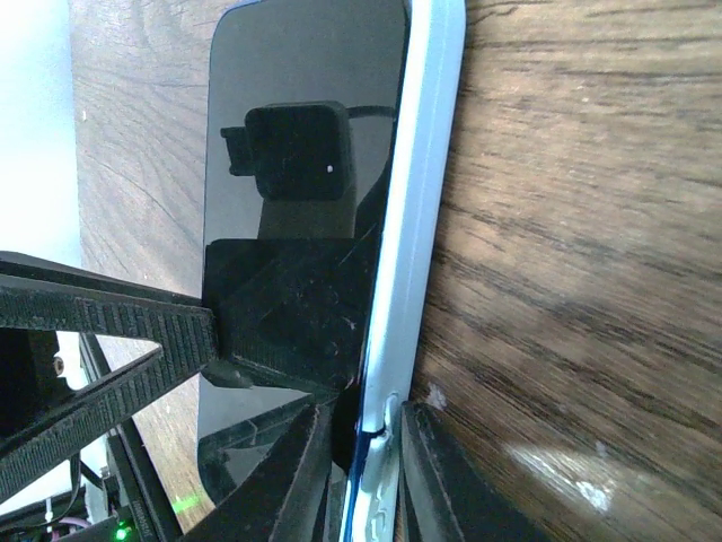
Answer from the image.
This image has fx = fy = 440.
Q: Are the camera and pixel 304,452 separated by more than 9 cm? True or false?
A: False.
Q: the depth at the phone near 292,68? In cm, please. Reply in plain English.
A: Somewhere near 10.3 cm.
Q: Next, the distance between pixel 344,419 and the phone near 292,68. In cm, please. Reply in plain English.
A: My estimate is 8.1 cm.
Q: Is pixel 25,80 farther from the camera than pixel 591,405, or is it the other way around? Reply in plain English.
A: Pixel 25,80 is further away.
